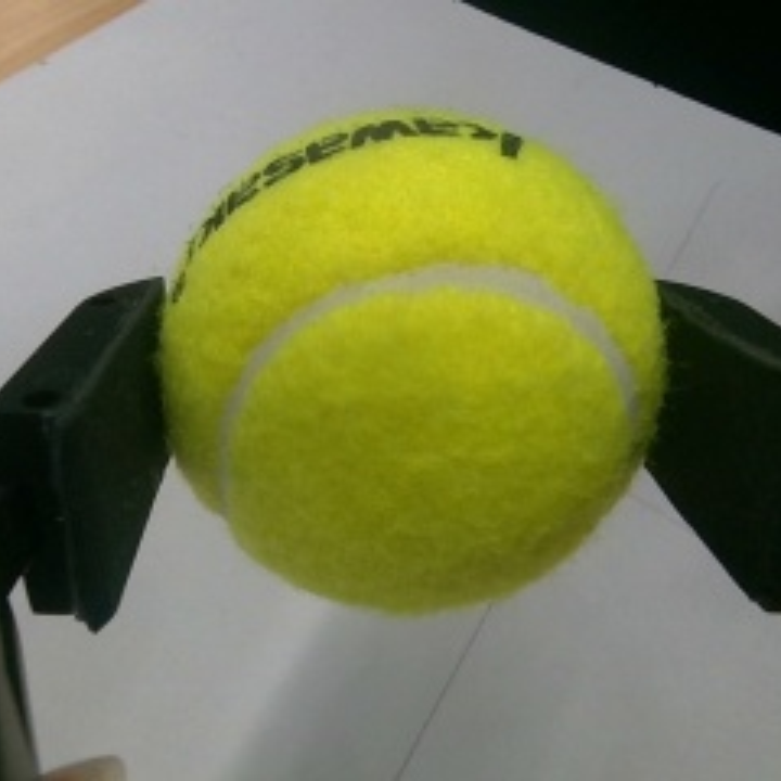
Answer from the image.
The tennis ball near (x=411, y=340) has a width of 5 cm.
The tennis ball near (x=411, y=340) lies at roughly 6 cm from the camera.
